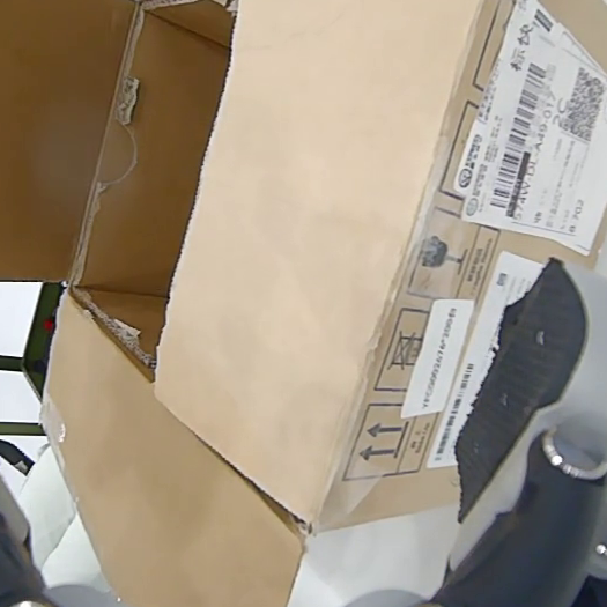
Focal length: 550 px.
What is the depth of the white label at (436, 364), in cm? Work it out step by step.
Actual span ≈ 5.0 cm
Edges: (422, 414), (456, 300)
Span in the image = √((456 - 422)² + (414 - 300)²) = 119 px
Distance from the camera = focal length · actual span / span in the image = 550 · 5.0 / 119 = 23.1 cm
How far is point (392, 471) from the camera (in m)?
0.226
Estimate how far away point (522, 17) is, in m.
0.186
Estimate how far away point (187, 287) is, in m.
0.278
